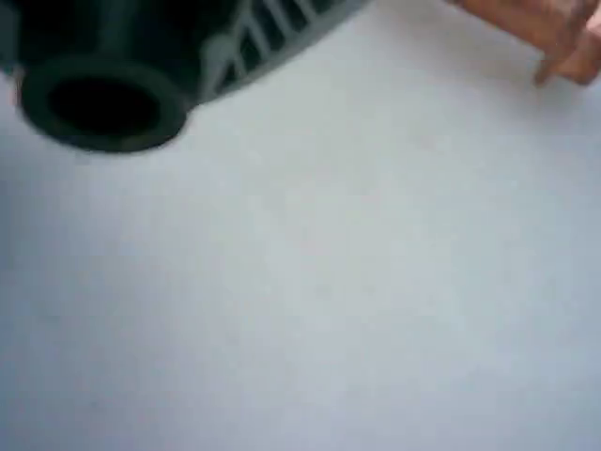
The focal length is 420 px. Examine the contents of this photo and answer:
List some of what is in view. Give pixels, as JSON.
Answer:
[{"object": "white sheet", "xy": [329, 282]}, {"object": "black sleeve", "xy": [99, 103]}]

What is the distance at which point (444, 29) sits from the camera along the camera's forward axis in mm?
132
